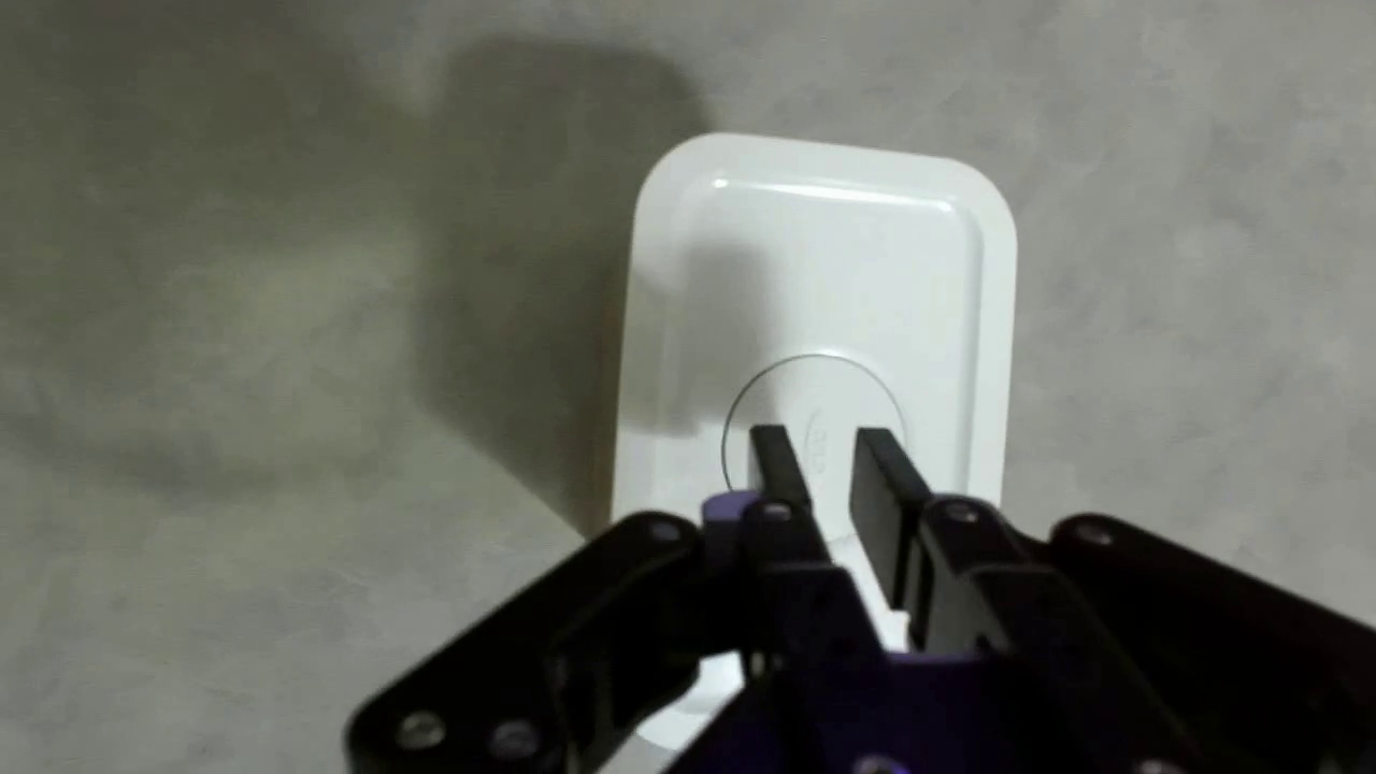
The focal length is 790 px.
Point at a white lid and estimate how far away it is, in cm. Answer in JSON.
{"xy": [827, 262], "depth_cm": 20.5}
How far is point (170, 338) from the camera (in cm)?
32.6
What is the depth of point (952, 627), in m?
0.116
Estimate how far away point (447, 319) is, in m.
0.345
